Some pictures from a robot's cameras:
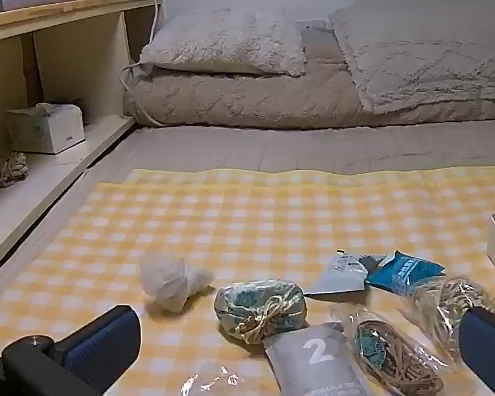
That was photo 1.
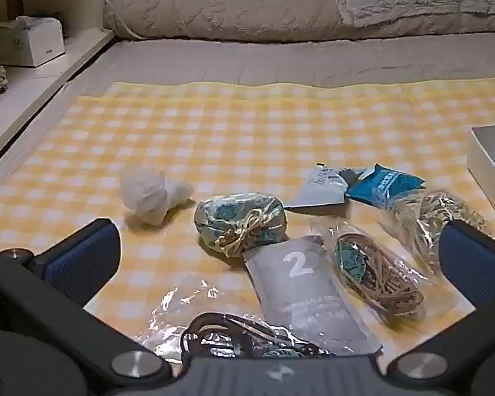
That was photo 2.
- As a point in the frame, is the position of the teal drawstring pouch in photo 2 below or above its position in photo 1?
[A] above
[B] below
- [A]
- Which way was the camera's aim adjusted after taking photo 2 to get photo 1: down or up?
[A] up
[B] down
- [A]
